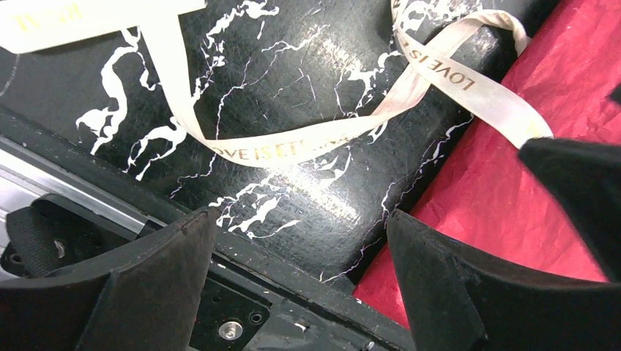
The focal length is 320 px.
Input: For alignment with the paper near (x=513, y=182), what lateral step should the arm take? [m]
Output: Right: 0.155 meters
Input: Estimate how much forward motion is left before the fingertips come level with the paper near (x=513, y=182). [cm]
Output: ~6.2 centimeters
